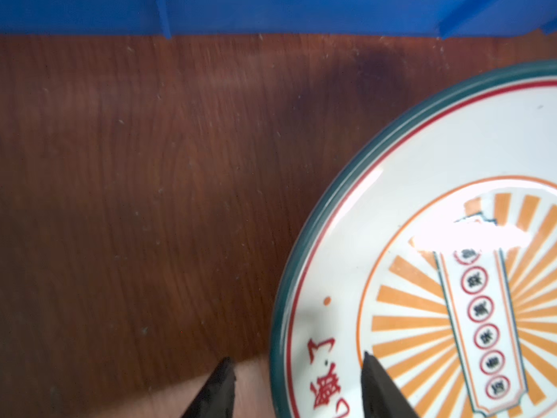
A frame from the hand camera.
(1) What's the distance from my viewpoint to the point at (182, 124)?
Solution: around 0.127 meters
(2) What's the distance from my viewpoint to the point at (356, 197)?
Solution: around 0.091 meters
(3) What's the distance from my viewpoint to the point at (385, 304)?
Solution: around 0.107 meters
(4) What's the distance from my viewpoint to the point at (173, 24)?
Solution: around 0.118 meters
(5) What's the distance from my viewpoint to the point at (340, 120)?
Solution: around 0.146 meters
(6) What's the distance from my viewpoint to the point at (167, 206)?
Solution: around 0.125 meters
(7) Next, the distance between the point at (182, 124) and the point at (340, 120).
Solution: around 0.080 meters
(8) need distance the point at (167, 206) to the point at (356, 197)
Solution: around 0.083 meters
